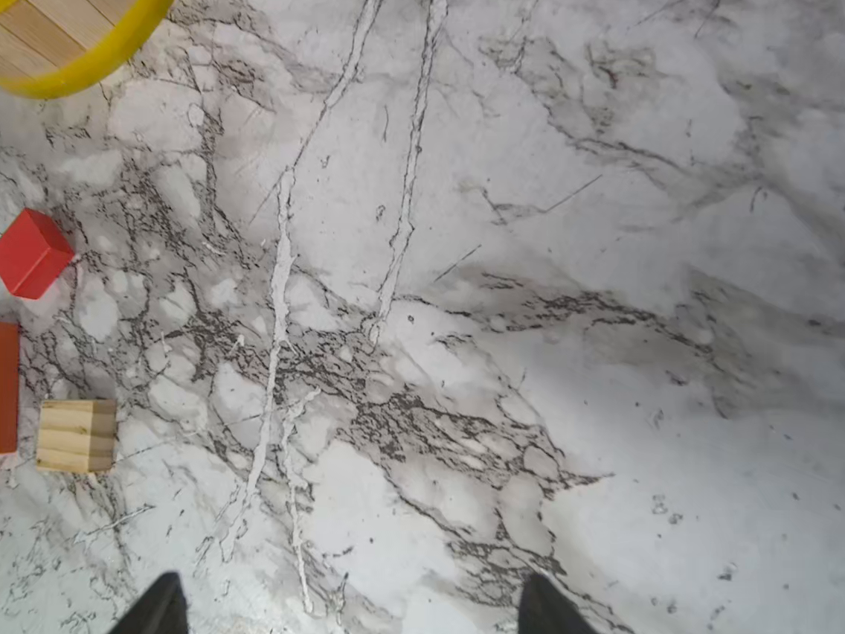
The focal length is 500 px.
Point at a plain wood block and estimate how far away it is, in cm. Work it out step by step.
Position in the image: (76, 422)
Edges: (39, 436), (114, 436)
Apparent span = 114 - 39 = 75 px
Real span: about 3.3 cm
Depth = focal length * real span / apparent span = 500 * 3.3 / 75 = 22.0 cm
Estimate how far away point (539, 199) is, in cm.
18.8
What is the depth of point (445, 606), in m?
0.178
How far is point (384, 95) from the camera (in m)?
0.213
